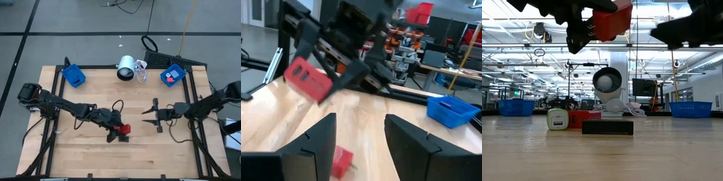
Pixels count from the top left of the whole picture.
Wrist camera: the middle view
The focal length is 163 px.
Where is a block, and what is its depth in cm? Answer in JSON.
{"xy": [308, 79], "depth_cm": 16.8}
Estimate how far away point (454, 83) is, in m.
2.663
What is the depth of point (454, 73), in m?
1.941
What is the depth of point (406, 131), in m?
0.075
